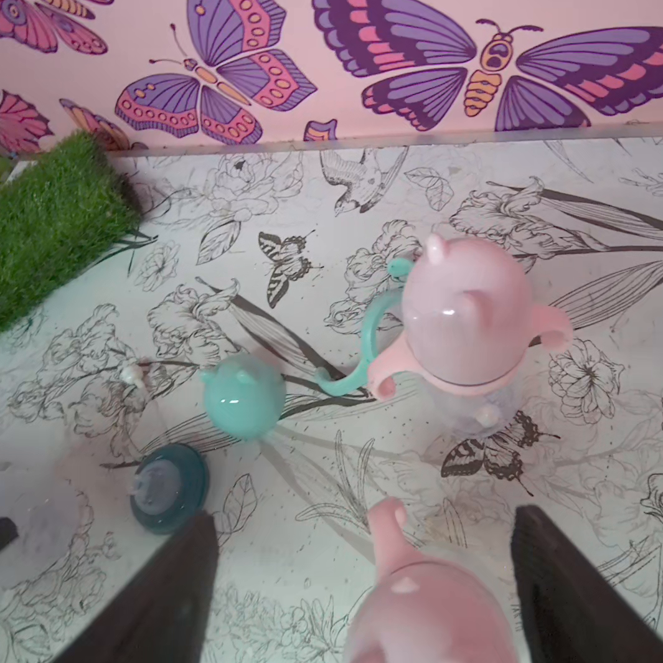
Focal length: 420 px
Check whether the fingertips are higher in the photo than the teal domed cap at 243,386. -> no
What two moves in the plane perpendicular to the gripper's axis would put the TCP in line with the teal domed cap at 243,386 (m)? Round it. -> 0.10m left, 0.13m down
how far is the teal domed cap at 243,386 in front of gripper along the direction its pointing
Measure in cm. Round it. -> 22cm
